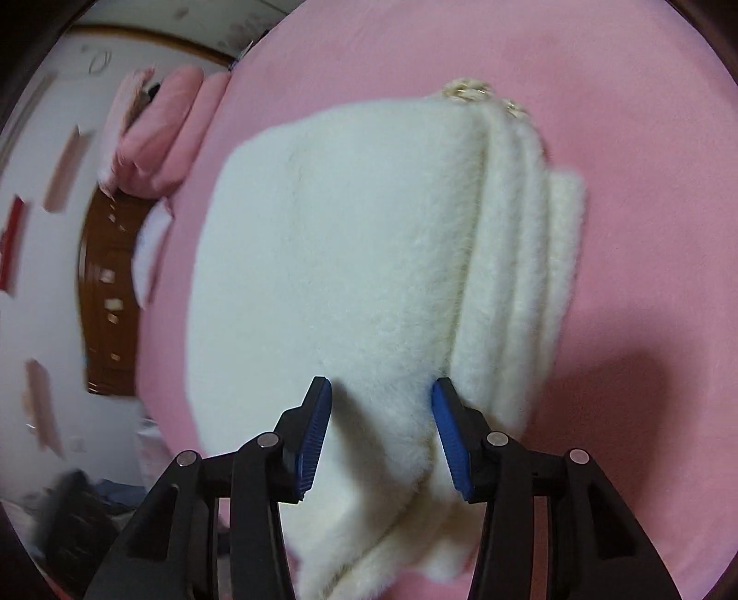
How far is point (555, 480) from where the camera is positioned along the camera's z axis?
0.056 meters

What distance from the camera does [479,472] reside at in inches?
2.57

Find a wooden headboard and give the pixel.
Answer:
(105, 286)

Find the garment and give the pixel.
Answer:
[350,240]

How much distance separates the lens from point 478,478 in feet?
0.208
